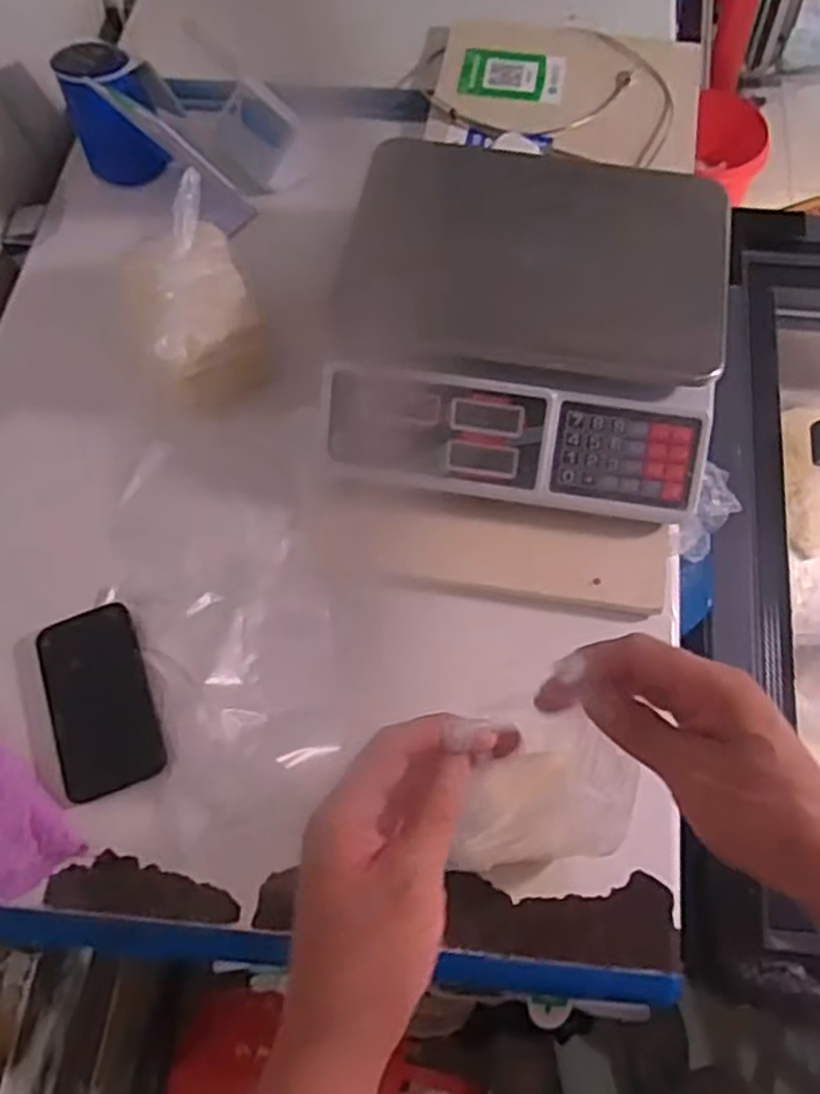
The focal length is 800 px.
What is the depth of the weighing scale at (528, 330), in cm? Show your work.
Opposite edges: (332, 300), (725, 358)
True size parallel to the image plane ≈ 34.8 cm
Size in the image = √((725 - 332)² + (358 - 300)²) = 397 px
Distance = focal length × true size / size in the image = 800 × 34.8 / 397 = 70.1 cm
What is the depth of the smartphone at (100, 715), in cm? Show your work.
Opposite edges: (83, 612), (120, 791)
True size parallel to the image plane ≈ 14.7 cm
Size in the image = √((120 - 83)² + (791 - 612)²) = 183 px
Distance = focal length × true size / size in the image = 800 × 14.7 / 183 = 64.3 cm
